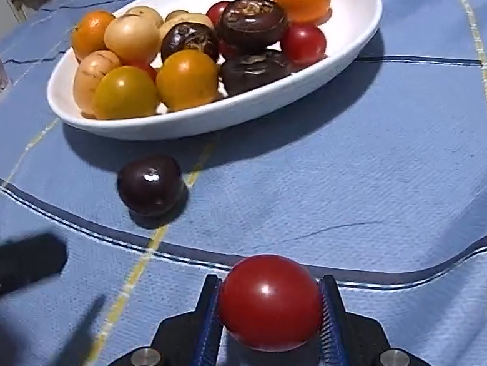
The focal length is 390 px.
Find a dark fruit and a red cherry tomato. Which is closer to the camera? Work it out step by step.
Dark fruit: pixel (149, 184), depth ≈ 17.1 cm
Red cherry tomato: pixel (267, 300), depth ≈ 10.1 cm
Depths: 10.1 < 17.1
Closer: red cherry tomato
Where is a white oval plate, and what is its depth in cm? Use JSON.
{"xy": [357, 7], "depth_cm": 25.8}
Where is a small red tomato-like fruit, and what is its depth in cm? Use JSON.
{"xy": [301, 44], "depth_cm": 22.2}
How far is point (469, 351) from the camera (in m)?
0.116
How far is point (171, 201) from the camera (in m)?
0.174
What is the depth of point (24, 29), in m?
0.517
